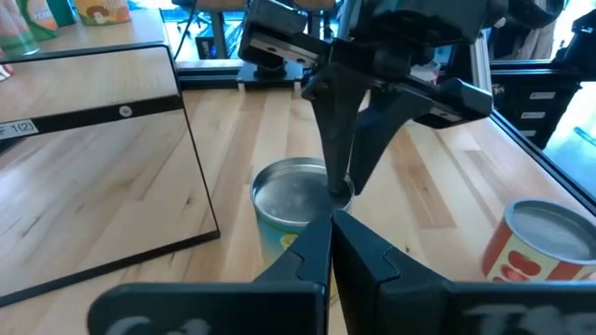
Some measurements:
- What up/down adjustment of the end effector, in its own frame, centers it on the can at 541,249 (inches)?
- down 2.5 in
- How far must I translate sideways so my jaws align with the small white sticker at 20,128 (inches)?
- left 7.1 in
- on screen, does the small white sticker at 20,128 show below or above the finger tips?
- above
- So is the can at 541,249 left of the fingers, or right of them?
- right
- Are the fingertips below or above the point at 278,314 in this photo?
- above
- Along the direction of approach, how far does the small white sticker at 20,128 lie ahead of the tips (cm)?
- 8.0 cm
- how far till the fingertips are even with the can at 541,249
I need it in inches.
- 3.0 in
